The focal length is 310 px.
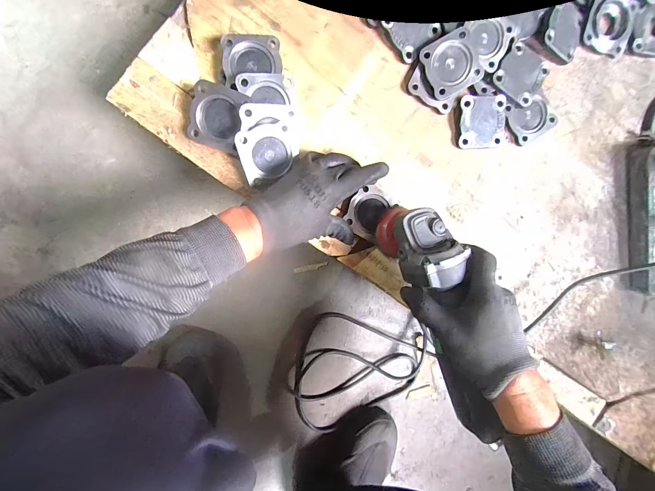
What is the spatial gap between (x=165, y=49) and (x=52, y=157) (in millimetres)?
260

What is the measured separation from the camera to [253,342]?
52.2cm

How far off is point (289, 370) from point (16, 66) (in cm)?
61.3

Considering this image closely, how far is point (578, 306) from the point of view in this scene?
0.478 m

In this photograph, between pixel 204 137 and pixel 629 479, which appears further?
pixel 629 479

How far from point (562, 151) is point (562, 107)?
0.213 ft

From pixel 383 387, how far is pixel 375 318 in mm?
128

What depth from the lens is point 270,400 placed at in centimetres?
52.1

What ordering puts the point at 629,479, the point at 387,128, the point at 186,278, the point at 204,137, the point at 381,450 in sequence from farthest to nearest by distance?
1. the point at 629,479
2. the point at 381,450
3. the point at 387,128
4. the point at 204,137
5. the point at 186,278

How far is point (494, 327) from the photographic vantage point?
29.6 cm

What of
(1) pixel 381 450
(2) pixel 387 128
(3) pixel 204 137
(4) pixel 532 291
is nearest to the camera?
(3) pixel 204 137

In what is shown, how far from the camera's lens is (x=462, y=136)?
1.394ft

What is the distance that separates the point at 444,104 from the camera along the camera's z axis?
0.418 metres

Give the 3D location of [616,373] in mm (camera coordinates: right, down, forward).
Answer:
(468, 208, 493)

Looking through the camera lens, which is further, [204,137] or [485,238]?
[485,238]

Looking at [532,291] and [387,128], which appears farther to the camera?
[532,291]

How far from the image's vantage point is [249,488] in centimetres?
18.9

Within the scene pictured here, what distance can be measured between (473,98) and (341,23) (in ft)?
0.659

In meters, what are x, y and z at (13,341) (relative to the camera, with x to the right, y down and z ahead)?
(-0.219, 0.067, 0.213)

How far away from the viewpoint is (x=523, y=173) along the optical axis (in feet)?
1.481

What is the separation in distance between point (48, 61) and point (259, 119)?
359 mm

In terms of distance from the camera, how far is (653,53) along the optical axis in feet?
1.494

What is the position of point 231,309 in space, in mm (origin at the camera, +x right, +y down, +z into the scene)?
(-160, 108, 512)
